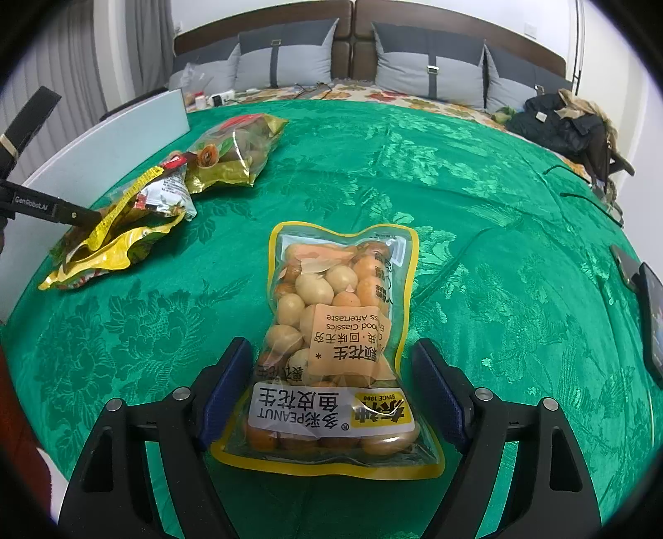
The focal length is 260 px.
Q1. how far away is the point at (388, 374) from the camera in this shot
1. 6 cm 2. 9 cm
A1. 2. 9 cm

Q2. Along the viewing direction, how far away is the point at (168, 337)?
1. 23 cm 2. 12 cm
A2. 2. 12 cm

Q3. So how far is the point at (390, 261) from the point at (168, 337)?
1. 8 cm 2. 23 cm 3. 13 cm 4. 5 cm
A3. 3. 13 cm

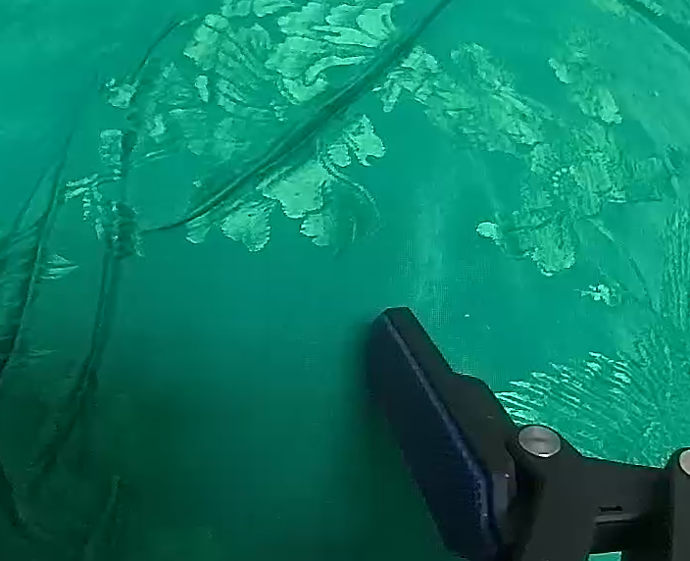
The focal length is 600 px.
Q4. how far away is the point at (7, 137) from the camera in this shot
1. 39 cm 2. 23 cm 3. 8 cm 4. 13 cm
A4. 4. 13 cm

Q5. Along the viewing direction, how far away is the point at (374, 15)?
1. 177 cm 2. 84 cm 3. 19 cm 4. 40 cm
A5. 3. 19 cm

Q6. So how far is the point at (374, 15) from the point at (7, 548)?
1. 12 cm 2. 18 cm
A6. 2. 18 cm

